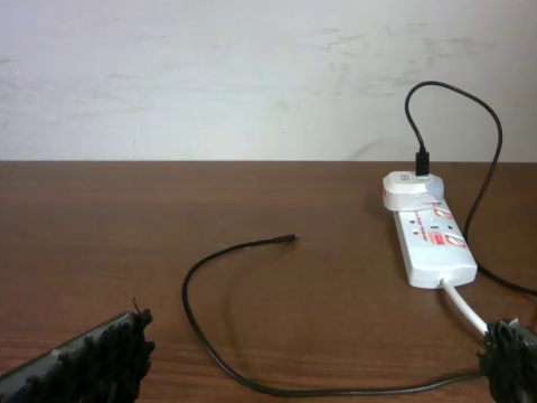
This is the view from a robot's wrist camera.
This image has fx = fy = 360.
Operator: Estimate the distance from the fingertips to the socket @ (433, 242).
1) 29.9 centimetres
2) 45.1 centimetres
3) 13.1 centimetres
4) 19.8 centimetres
Robot: 1) 29.9 centimetres
Operator: State the lateral offset of the charger @ (189, 319) with respect to the gripper tips.
1) 11.6 centimetres to the right
2) 11.6 centimetres to the left
Robot: 2) 11.6 centimetres to the left
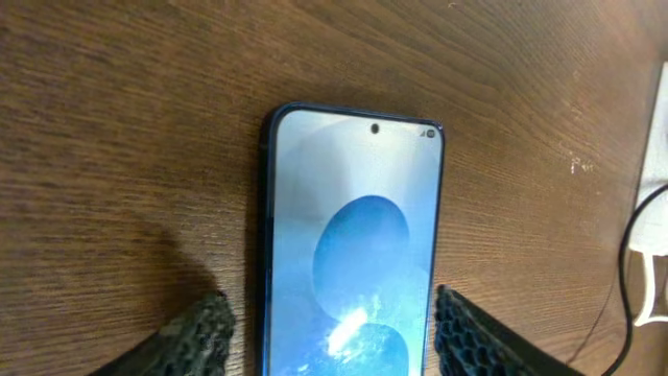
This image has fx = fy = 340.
Operator: Estimate the distance from the fingertips to the phone @ (350, 240).
1) 2.6 centimetres
2) 1.5 centimetres
3) 0.5 centimetres
4) 0.9 centimetres
Robot: 1) 2.6 centimetres
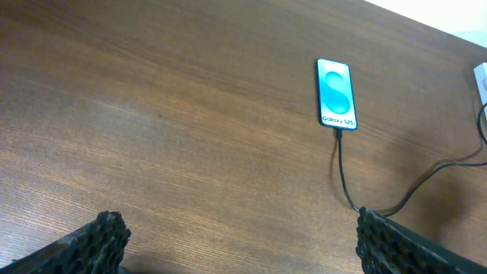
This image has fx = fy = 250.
Operator: Estimate the distance from the fingertips to the charger @ (340, 160).
1) 69.5 centimetres
2) 38.7 centimetres
3) 124.9 centimetres
Robot: 2) 38.7 centimetres
